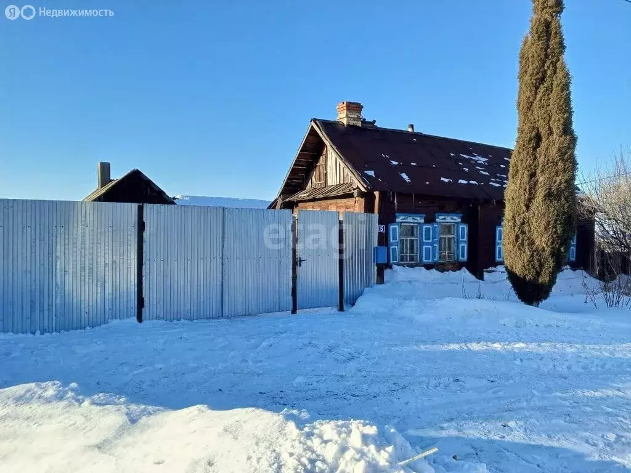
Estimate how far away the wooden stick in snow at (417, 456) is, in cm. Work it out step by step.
Edges: (398, 465), (437, 448)
Real size: about 29.8 cm
Apparent size = sqrt((437 - 398)^2 + (465 - 448)^2) = 43 px
Focal length: about 470 px
Depth = focal length * real size / apparent size = 470 * 29.8 / 43 = 325.7 cm
